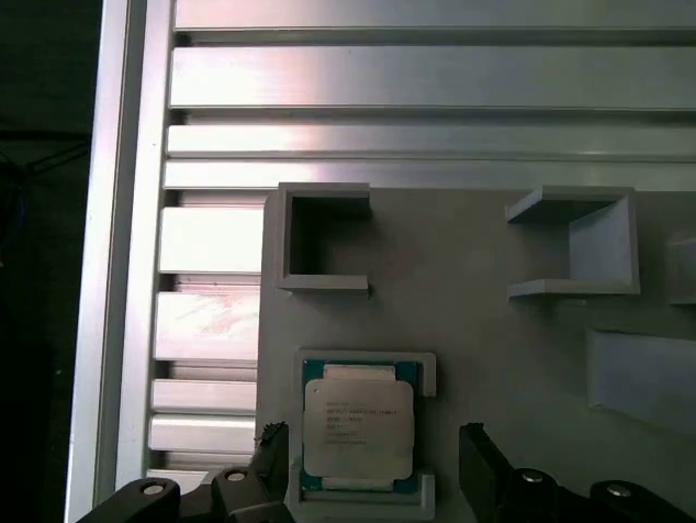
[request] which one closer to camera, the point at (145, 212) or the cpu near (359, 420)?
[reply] cpu near (359, 420)
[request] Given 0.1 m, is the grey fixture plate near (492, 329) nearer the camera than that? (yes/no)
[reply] no
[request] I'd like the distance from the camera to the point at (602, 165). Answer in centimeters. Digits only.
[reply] 19.9
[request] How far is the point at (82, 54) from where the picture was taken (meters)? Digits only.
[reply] 1.127
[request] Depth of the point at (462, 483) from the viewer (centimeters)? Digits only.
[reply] 13.5
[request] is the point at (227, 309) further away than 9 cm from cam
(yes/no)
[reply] yes
